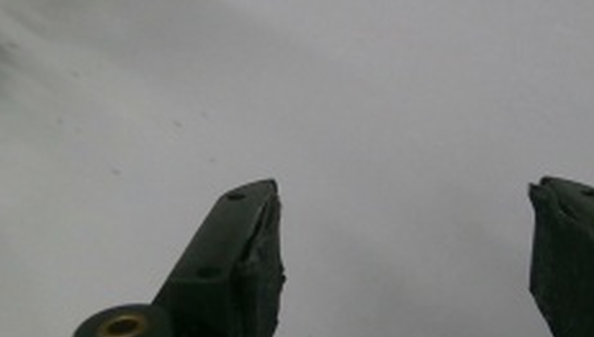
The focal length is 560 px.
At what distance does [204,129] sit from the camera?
8.17 inches

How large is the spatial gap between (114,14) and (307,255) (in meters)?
0.143

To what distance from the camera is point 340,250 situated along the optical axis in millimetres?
174

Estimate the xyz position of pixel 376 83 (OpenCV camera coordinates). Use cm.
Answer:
(3.0, -3.2, 20.8)

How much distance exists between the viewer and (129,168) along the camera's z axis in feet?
0.666

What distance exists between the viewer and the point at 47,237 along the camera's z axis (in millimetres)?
193

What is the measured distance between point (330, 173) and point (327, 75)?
0.143ft

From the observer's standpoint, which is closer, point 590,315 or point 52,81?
point 590,315

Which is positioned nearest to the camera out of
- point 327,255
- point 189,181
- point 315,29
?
point 327,255

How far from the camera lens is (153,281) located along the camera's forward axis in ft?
0.584

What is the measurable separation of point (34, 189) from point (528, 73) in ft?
0.595

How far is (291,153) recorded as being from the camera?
7.74 inches

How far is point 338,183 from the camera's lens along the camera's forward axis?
0.615ft

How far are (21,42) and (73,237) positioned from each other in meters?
0.101

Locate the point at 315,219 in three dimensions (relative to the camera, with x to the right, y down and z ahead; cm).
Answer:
(0.6, 1.7, 18.1)

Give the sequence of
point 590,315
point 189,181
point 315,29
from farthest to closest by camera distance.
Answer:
point 315,29
point 189,181
point 590,315

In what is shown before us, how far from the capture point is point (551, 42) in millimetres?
207

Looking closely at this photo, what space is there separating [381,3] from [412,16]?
0.015m

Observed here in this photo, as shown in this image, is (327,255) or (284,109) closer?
(327,255)

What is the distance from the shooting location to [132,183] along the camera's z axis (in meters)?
0.200

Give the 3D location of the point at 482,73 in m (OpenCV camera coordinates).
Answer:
(0.069, -0.036, 0.203)

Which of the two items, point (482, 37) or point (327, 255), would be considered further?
point (482, 37)

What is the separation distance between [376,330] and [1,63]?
0.614ft
